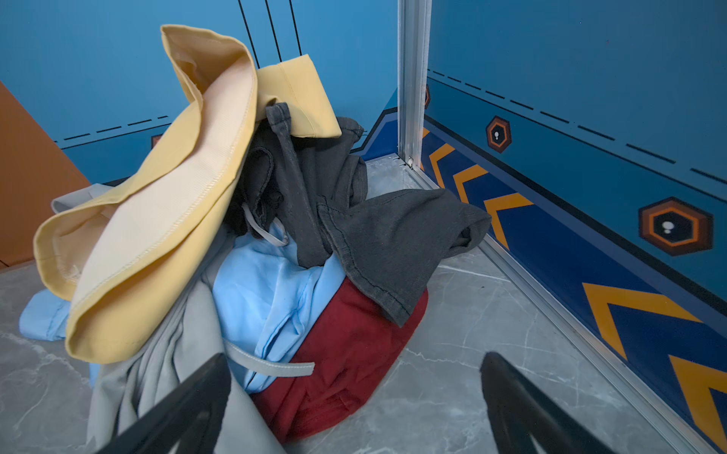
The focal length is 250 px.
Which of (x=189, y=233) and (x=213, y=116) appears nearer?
(x=189, y=233)

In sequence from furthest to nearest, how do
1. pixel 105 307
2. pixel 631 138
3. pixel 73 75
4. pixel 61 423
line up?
1. pixel 73 75
2. pixel 61 423
3. pixel 631 138
4. pixel 105 307

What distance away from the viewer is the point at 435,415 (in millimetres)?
224

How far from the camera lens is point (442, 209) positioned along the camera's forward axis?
13.30 inches

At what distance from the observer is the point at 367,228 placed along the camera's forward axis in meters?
0.31

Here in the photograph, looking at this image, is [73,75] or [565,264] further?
[73,75]

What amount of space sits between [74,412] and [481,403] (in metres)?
0.40

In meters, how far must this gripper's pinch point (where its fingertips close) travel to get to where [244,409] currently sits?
0.14

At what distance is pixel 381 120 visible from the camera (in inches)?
21.35

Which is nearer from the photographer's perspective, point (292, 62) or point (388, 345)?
point (388, 345)

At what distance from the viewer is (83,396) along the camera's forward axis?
0.27m

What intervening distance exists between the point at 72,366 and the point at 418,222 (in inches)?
17.18

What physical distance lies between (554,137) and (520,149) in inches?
1.77

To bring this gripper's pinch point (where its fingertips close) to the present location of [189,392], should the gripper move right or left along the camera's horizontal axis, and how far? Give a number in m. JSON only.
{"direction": "left", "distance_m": 0.047}

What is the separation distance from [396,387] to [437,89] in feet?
1.43

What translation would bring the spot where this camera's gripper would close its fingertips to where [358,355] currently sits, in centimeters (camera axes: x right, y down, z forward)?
(0.4, 6.6, 13.7)

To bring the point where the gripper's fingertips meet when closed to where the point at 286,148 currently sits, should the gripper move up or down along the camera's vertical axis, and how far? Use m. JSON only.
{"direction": "up", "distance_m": 0.110}

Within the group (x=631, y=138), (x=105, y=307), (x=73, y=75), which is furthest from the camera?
(x=73, y=75)

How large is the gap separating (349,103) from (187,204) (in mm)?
366

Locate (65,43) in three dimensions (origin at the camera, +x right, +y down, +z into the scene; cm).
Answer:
(-37.9, -21.6, 33.2)

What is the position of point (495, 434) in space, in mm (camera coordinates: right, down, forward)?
(47, 67, 85)

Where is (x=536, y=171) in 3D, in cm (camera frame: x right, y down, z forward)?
(22.4, -5.6, 31.5)

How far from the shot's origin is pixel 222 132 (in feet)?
0.79

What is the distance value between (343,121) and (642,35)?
269 millimetres

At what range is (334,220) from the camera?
0.29 metres

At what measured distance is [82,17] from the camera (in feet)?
1.06

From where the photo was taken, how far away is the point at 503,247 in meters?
0.41
